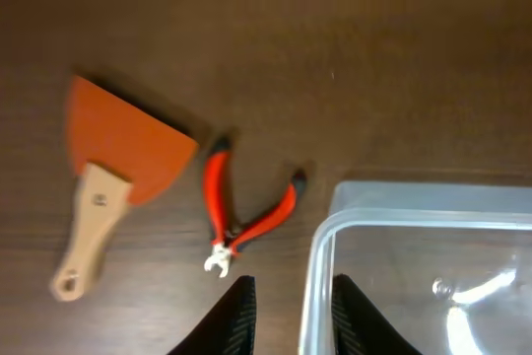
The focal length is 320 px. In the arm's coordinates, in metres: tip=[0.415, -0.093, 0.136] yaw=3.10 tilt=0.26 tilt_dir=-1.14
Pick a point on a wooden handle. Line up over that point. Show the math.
Wooden handle: pixel (101, 195)
Going straight down, the gripper lands at: (320, 180)
Error right in the image ≈ -0.170 m
Error up in the image ≈ -0.015 m
Image right, in the arm's axes = (cos(yaw), sin(yaw)) = (cos(3.10), sin(3.10)) = (-0.999, 0.042)
Image up, in the arm's axes = (-sin(yaw), cos(yaw)) = (-0.042, -0.999)
Move = error right × image right + error up × image up = -0.170 × (-0.999, 0.042) + (-0.015) × (-0.042, -0.999) = (0.170, 0.008) m
New position = tip + move = (0.415, -0.093) + (0.170, 0.008) = (0.585, -0.085) m
Distance to move = √(0.170² + 0.008²) = 0.170 m
Lined up before moving (within 0.02 m)? 0.170 ≥ 0.02, so no
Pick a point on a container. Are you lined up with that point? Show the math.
Container: pixel (476, 260)
Going straight down, the gripper lands at: (320, 180)
Error right in the image ≈ 0.119 m
Error up in the image ≈ -0.058 m
Image right, in the arm's axes = (cos(yaw), sin(yaw)) = (cos(3.10), sin(3.10)) = (-0.999, 0.042)
Image up, in the arm's axes = (-sin(yaw), cos(yaw)) = (-0.042, -0.999)
Move = error right × image right + error up × image up = 0.119 × (-0.999, 0.042) + (-0.058) × (-0.042, -0.999) = (-0.116, 0.063) m
New position = tip + move = (0.415, -0.093) + (-0.116, 0.063) = (0.299, -0.030) m
Distance to move = √((-0.116)² + 0.063²) = 0.132 m
Lined up (within 0.02 m)? 0.132 ≥ 0.02, so no
